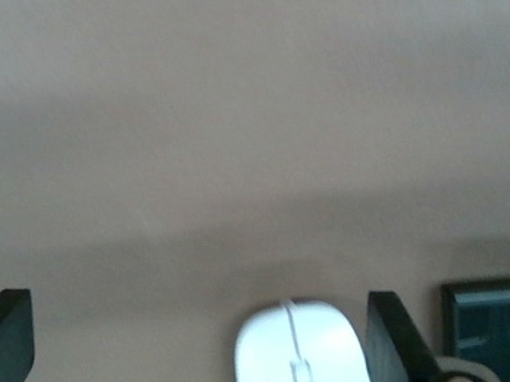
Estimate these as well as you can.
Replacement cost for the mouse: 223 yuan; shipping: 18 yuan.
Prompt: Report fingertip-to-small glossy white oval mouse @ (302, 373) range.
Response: 9.9cm.

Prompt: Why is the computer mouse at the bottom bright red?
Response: It isn't red; the mouse is white.

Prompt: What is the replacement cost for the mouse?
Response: 223 yuan

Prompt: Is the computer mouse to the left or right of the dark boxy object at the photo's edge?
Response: Left

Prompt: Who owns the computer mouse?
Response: I can't tell from the photo who owns it.

